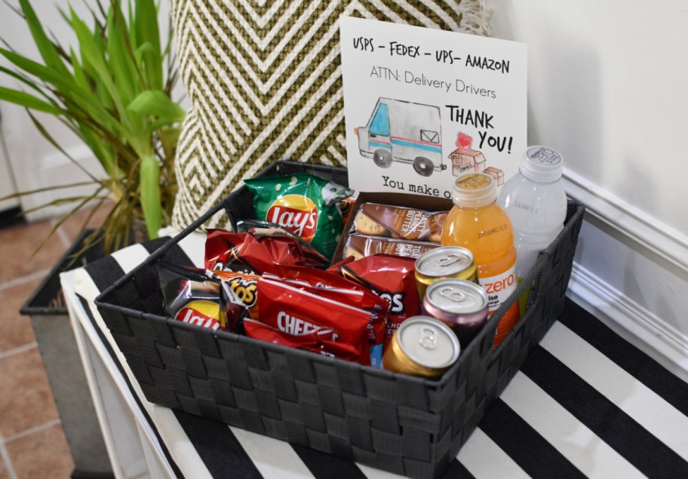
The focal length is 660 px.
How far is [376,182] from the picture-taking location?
96 centimetres

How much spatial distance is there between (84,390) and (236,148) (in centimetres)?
71

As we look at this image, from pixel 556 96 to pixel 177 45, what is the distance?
0.61 m

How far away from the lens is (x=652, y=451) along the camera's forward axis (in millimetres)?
718

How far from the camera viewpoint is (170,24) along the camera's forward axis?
139 centimetres

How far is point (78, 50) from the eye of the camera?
2168 millimetres

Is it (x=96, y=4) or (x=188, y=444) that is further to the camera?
(x=96, y=4)

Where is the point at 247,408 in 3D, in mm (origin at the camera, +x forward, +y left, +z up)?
(747, 109, -190)

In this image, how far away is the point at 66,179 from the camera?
8.04 feet

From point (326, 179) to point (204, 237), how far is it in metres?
0.24

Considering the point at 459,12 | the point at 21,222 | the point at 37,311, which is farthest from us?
the point at 21,222

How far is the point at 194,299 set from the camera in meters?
0.77

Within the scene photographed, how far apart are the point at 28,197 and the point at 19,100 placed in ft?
4.29

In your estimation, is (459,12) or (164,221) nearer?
(459,12)

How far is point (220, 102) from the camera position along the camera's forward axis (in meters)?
1.03

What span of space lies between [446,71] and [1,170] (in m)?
2.02

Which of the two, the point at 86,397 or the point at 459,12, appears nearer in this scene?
the point at 459,12

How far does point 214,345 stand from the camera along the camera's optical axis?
0.70 meters

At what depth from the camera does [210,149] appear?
107cm

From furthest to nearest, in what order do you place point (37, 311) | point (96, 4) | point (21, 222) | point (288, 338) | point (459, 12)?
1. point (21, 222)
2. point (96, 4)
3. point (37, 311)
4. point (459, 12)
5. point (288, 338)

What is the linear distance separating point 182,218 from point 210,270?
39 cm

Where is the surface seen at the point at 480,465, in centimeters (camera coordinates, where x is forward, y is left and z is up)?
(72, -15, -25)

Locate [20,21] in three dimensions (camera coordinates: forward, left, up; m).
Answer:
(2.09, 1.02, 0.69)
